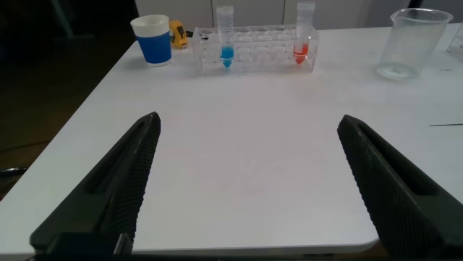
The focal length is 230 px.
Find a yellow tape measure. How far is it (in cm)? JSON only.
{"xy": [179, 40], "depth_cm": 58.3}
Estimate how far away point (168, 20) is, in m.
0.485
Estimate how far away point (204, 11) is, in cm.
125.8
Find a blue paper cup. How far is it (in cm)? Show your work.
Location: (150, 25)
Opposite edges: (149, 15), (153, 65)
Apparent size = √((153 - 149)² + (65 - 15)²) = 50 px
Actual size ≈ 10.6 cm
Distance from the camera = focal length · actual size / apparent size = 230 · 10.6 / 50 = 48.8 cm
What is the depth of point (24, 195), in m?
0.277
